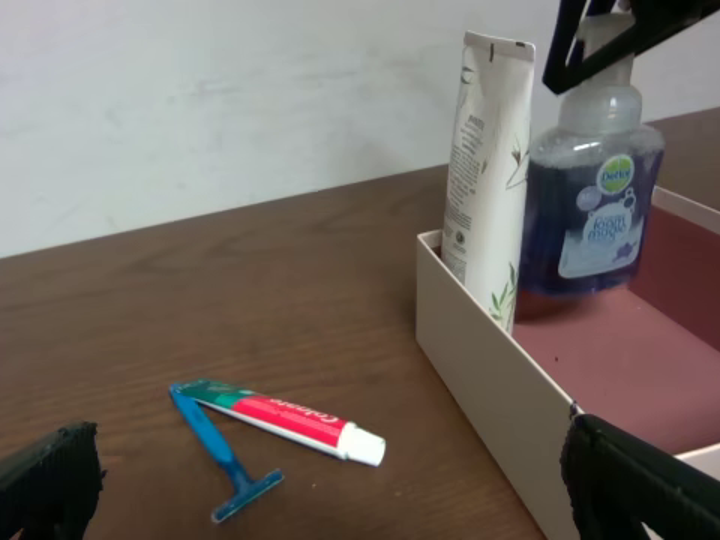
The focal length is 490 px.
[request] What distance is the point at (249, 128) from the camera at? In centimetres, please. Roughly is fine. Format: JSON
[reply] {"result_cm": 56}
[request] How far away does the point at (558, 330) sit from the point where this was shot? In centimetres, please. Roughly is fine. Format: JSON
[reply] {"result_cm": 38}
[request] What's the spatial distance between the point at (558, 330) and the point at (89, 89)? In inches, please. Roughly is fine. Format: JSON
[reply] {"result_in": 20}
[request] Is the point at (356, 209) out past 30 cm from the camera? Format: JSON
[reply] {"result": true}
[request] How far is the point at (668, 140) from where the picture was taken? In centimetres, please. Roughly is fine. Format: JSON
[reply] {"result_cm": 73}
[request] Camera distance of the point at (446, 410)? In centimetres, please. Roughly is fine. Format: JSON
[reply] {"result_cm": 32}
